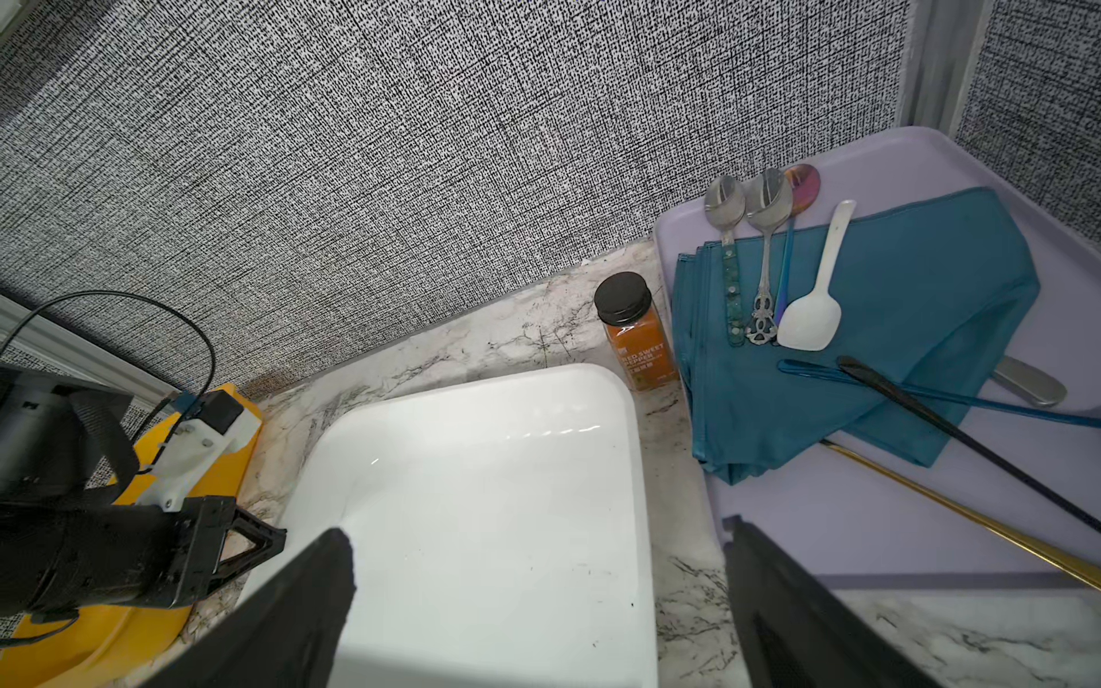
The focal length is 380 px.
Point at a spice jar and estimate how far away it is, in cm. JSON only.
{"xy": [625, 299], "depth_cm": 30.2}
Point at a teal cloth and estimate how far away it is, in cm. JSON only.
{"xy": [934, 288], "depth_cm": 29.0}
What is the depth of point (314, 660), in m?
0.082
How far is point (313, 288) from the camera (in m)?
0.610
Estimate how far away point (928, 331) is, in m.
0.274
